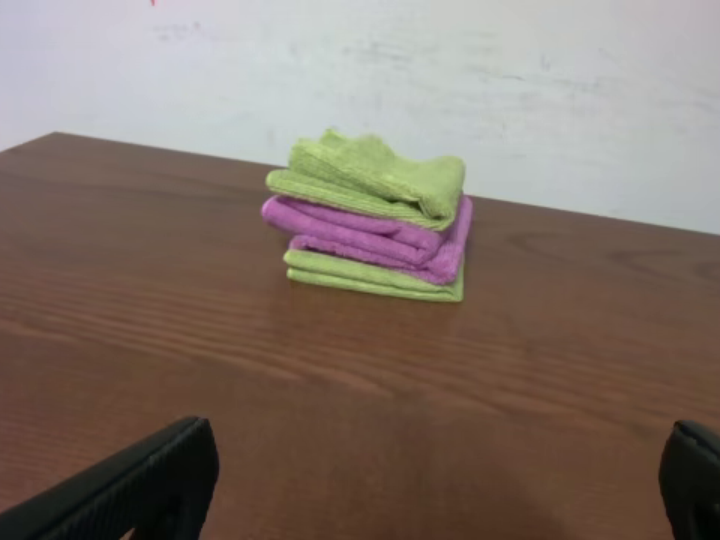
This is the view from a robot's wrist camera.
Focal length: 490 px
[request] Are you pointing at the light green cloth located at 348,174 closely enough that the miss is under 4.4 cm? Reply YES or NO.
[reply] NO
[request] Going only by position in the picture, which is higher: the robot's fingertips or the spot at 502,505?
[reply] the robot's fingertips
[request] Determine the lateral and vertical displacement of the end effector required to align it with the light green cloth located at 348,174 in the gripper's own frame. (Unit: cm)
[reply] left by 6.8 cm, then down by 3.0 cm
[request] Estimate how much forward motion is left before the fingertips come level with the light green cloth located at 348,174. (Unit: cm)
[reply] approximately 31.1 cm
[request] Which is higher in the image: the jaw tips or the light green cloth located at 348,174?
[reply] the light green cloth located at 348,174
